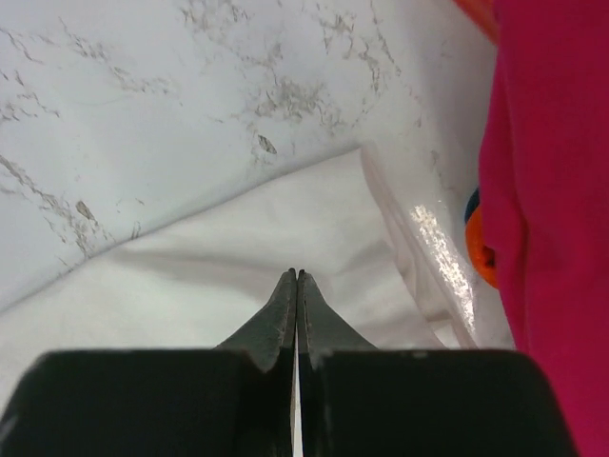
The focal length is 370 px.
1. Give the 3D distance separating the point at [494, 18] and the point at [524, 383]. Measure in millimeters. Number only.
182
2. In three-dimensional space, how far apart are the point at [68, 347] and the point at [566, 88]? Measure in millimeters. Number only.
307
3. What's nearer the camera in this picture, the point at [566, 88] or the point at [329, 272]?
point at [566, 88]
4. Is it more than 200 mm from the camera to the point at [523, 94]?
No
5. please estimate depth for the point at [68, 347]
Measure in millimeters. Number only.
254
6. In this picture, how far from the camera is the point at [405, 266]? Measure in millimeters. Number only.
205
